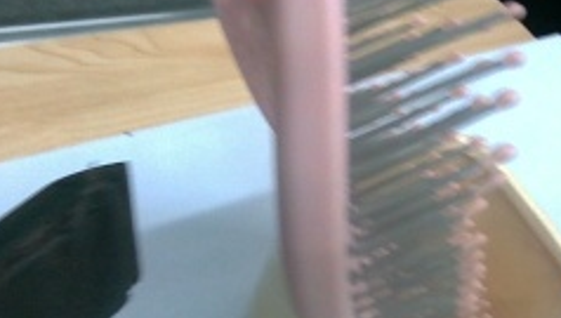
depth check: the pink brush seen at [331, 118] beyond the surface at [161, 203]? (yes/no)
No
What distance separates the pink brush seen at [331, 118] from the surface at [173, 78] in millimetres?
301
Checking: how far is the surface at [333, 64] from my camera right now in millimetres?
48
Guess how far the surface at [486, 236] is from the lens. Give it in millimetres.
188
